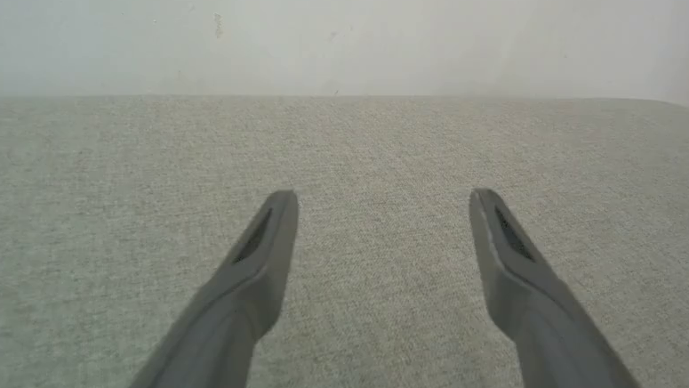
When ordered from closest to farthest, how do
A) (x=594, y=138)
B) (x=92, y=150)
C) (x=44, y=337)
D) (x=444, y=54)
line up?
1. (x=44, y=337)
2. (x=92, y=150)
3. (x=594, y=138)
4. (x=444, y=54)

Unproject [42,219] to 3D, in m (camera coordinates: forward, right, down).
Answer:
(0.180, -0.114, 0.009)

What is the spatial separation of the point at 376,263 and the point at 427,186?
66 millimetres

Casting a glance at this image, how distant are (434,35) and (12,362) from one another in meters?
0.446

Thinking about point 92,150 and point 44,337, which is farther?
point 92,150

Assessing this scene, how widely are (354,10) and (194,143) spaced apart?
259mm

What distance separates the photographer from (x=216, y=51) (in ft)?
1.349

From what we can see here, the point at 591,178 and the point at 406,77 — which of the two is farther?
the point at 406,77

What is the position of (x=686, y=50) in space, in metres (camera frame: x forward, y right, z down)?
(0.631, 0.563, -0.233)

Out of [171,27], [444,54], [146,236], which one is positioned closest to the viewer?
[146,236]

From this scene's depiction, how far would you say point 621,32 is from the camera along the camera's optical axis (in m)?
0.560

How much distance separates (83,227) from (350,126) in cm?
14.7

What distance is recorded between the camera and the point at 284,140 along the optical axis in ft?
0.816

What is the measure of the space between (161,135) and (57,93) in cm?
23.1

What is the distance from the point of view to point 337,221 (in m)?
0.197

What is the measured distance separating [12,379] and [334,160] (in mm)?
150

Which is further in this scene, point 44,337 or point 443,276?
point 443,276

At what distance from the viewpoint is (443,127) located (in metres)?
0.289

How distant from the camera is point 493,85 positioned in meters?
0.552

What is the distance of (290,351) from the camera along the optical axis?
0.147 metres

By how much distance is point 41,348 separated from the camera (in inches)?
5.51

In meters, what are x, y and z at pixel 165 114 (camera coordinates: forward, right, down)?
(0.256, -0.100, -0.045)

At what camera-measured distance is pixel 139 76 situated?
0.407 m
